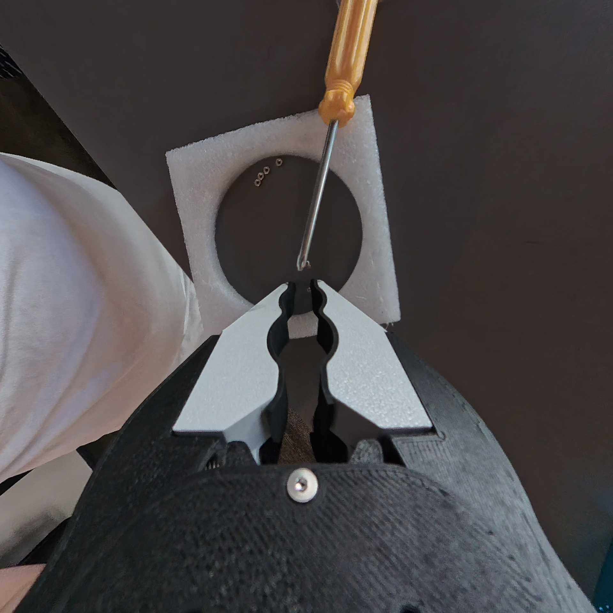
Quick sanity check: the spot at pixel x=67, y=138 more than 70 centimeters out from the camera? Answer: yes
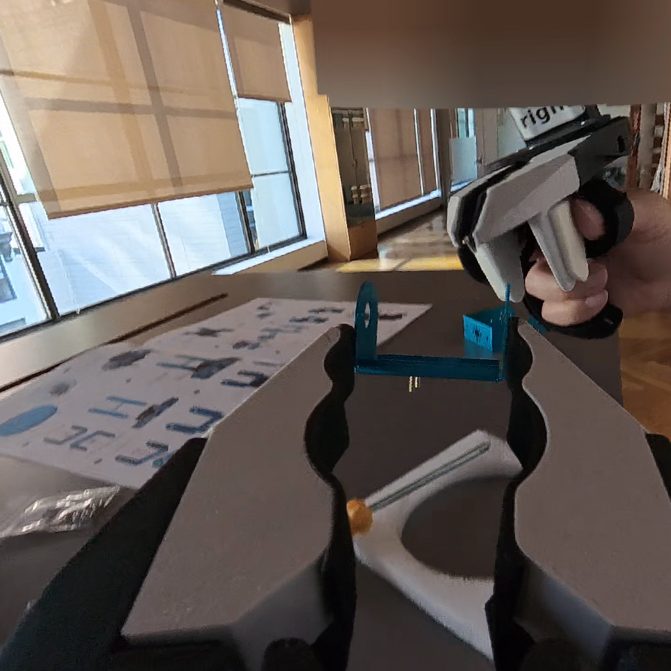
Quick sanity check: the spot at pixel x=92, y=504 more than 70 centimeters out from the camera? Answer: no
